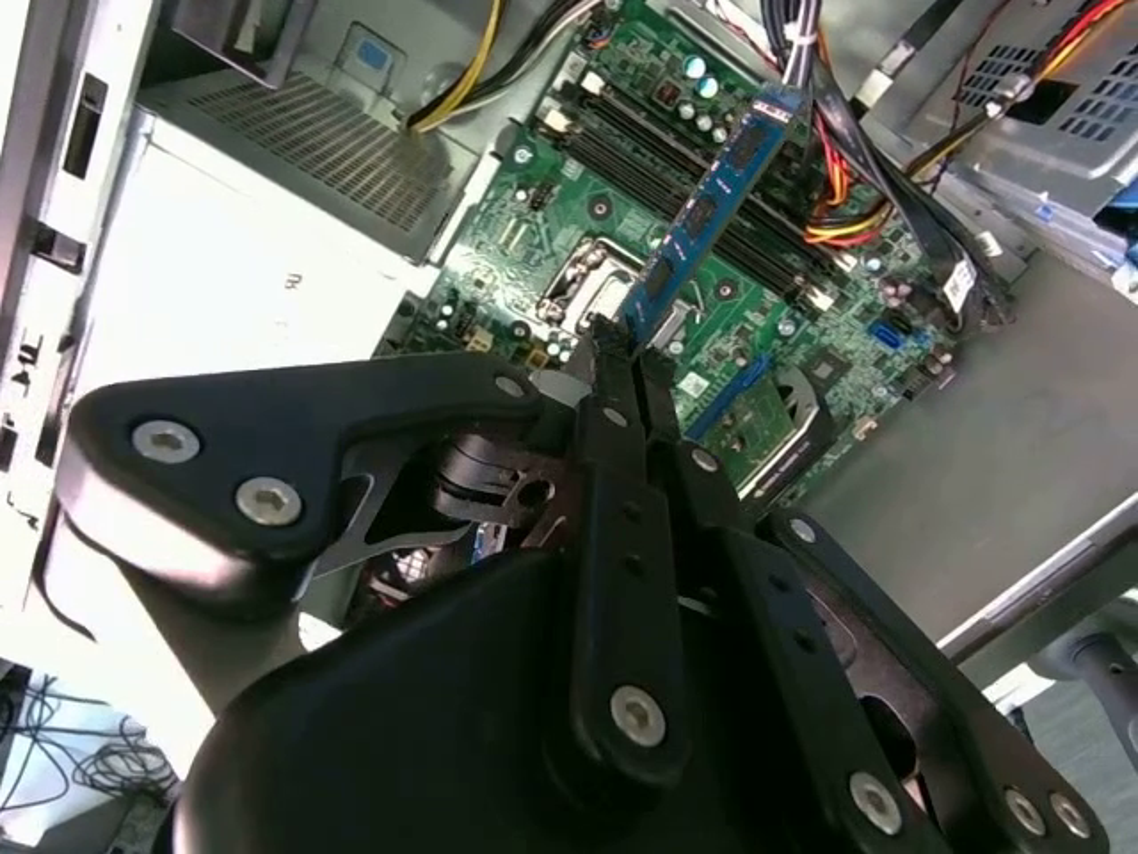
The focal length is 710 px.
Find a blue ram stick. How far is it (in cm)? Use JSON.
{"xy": [756, 141], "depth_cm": 14.9}
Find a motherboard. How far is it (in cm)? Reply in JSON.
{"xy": [795, 342], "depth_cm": 36.4}
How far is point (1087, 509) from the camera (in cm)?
25.1
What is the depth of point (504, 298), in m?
0.36
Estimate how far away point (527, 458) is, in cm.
11.4
